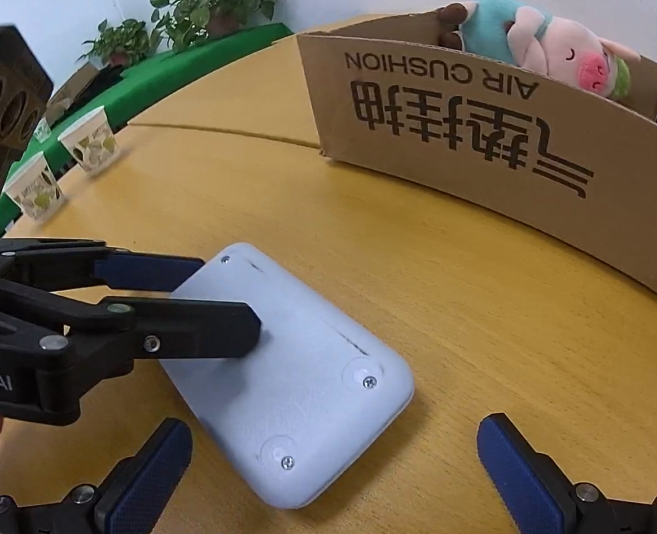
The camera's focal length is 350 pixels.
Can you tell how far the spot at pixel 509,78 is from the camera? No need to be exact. Approx. 113 millimetres.
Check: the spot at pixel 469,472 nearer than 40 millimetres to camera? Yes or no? No.
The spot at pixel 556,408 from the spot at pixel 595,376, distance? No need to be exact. Approx. 26 millimetres.
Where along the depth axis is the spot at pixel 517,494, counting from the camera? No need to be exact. Approx. 68 millimetres.
